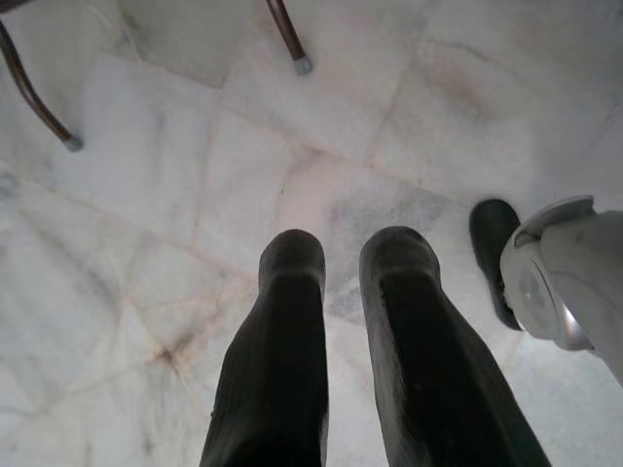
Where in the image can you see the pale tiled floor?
(146, 196)

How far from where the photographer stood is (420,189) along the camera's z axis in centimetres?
59.4

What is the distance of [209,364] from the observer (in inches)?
28.78

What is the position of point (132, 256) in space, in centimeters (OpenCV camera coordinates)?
(-33.9, 4.5, 74.3)

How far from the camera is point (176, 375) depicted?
2.475 feet

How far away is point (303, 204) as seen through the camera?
0.645m

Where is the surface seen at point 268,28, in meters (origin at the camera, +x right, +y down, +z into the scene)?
(-0.073, -0.323, 0.628)

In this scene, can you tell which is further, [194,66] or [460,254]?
[194,66]

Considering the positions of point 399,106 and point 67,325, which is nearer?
point 399,106

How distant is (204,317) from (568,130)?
64.5 cm

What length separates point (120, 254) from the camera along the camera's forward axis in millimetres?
750

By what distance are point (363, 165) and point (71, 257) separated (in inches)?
23.67

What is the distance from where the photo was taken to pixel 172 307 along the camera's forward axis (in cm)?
73.5

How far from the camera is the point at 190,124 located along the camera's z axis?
2.231 ft

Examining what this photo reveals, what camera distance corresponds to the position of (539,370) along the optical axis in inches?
23.12

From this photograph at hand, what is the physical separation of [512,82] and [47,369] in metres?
1.029

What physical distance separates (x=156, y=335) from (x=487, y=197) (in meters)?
0.629

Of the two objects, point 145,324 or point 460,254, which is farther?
point 145,324
